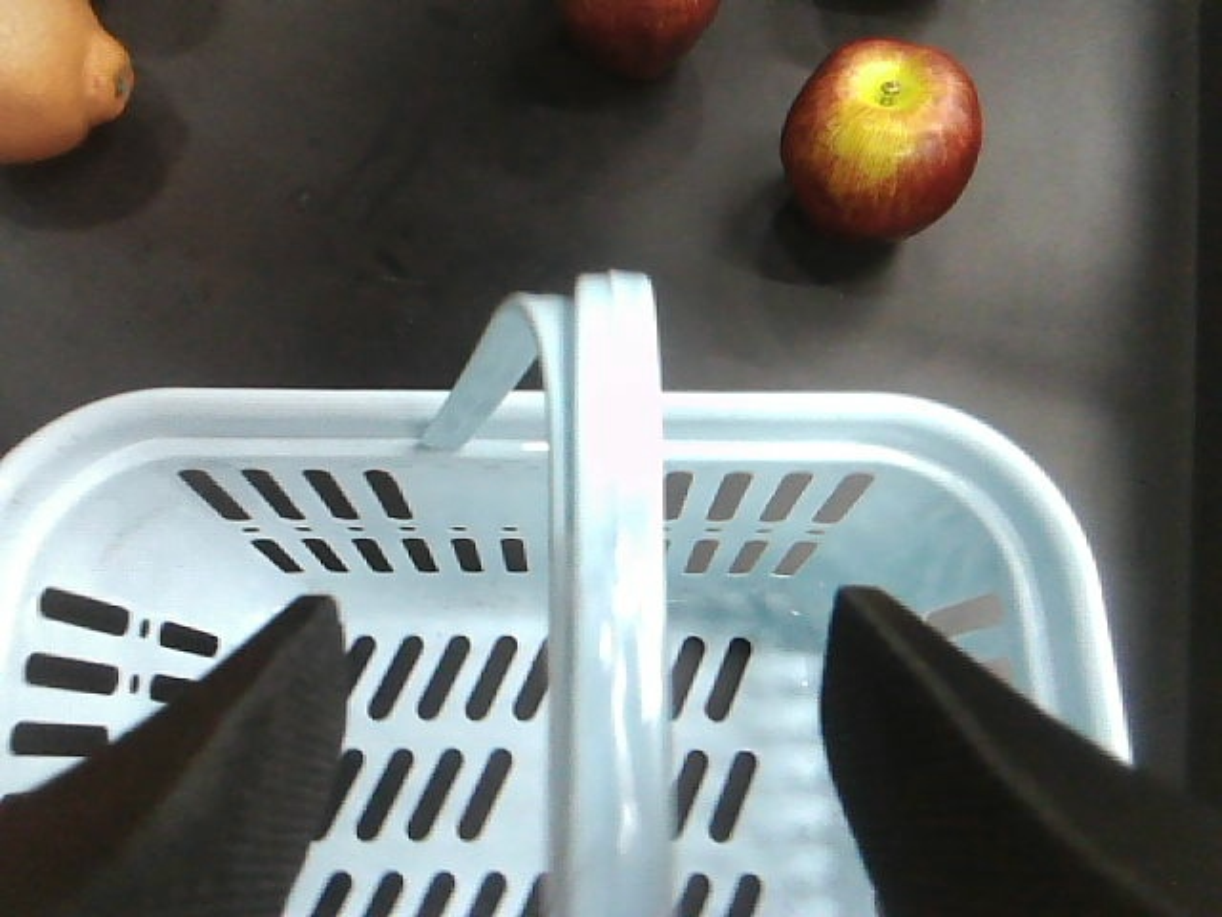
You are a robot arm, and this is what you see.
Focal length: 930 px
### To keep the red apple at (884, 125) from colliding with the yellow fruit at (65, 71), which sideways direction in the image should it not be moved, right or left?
Left.

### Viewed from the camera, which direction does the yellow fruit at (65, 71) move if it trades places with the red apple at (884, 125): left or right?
Right.

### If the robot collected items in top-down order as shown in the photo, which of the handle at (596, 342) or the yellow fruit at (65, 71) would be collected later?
The handle.

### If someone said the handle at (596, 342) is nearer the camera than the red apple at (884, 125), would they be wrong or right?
Right.

